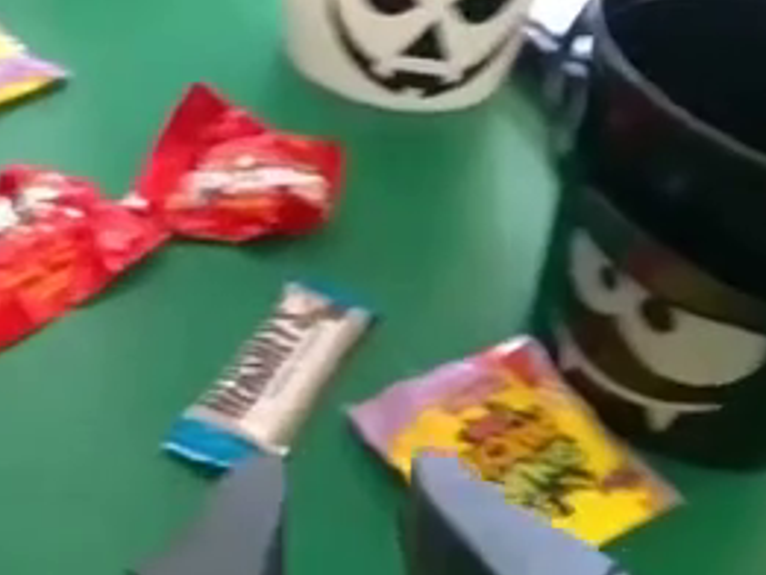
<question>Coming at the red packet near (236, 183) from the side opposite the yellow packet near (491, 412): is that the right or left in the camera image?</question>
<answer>Left.</answer>
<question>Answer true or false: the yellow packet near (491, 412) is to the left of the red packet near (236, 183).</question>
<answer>False.</answer>
